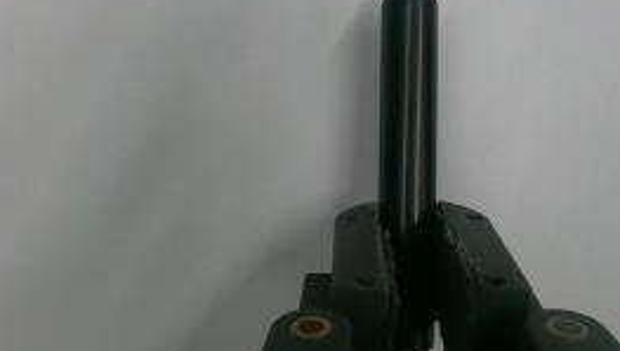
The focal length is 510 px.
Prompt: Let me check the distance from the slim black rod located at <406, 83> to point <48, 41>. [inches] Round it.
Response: Roughly 3 inches.

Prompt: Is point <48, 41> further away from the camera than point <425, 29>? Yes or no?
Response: Yes.

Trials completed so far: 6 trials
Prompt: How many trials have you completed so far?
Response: 6 trials

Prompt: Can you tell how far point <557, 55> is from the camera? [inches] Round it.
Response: Roughly 5 inches.

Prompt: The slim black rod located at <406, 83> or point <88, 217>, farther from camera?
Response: Point <88, 217>.

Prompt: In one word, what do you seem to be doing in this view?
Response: Grasping

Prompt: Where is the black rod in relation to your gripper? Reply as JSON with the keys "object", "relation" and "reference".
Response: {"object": "black rod", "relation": "between", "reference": "gripper jaws"}

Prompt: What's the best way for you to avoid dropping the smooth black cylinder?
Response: Keep a firm, steady grip

